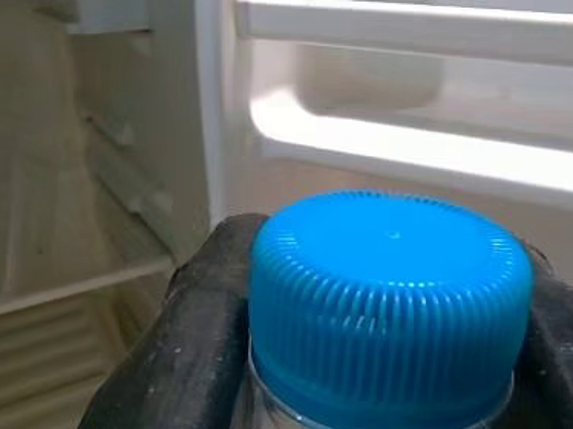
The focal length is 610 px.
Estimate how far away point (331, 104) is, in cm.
22.8
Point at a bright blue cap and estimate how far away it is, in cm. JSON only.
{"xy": [388, 302], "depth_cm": 5.7}
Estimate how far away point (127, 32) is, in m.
0.426
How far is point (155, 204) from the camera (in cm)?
48.0
